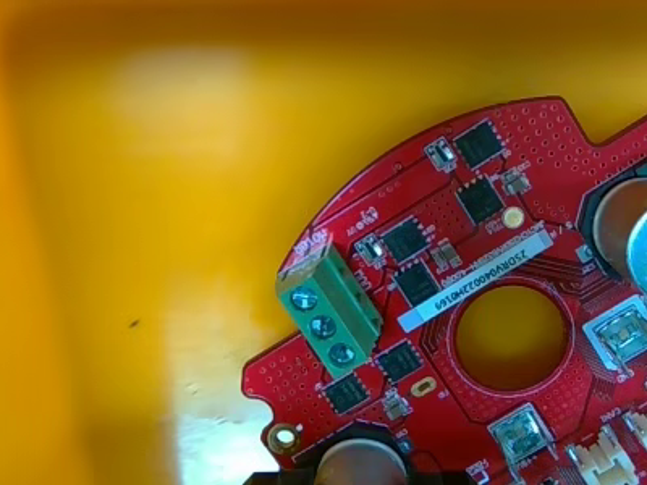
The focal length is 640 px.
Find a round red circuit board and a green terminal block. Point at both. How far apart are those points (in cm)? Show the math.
Round red circuit board: at (458, 230), depth ≈ 11.0 cm
Green terminal block: at (329, 291), depth ≈ 10.4 cm
Difference in the image plane ≈ 2.4 cm
Depth difference = 11.0 - 10.4 = 0.6 cm
Total distance = sqrt(difference in the image plane^2 + depth difference^2) = sqrt(2.4^2 + 0.6^2) = 2.5 cm
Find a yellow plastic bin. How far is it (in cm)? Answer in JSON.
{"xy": [169, 222], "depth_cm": 10.9}
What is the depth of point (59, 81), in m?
0.101
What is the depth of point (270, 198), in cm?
10.9
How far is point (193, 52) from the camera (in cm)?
10.1
